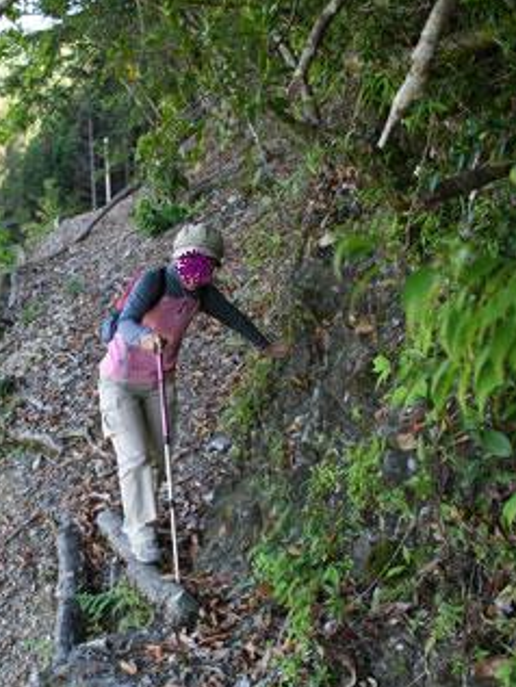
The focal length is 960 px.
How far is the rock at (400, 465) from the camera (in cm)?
467.6
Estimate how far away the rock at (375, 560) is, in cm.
462.5
